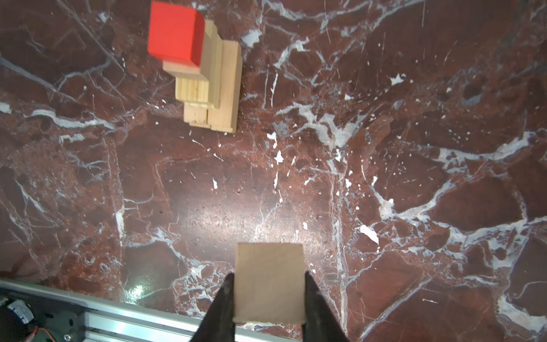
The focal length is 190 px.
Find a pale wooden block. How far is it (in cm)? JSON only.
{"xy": [270, 266], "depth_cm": 8.3}
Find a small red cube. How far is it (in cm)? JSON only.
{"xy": [177, 23], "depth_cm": 12.5}
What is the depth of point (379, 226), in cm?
22.1
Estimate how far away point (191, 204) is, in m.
0.24
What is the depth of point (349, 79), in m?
0.20
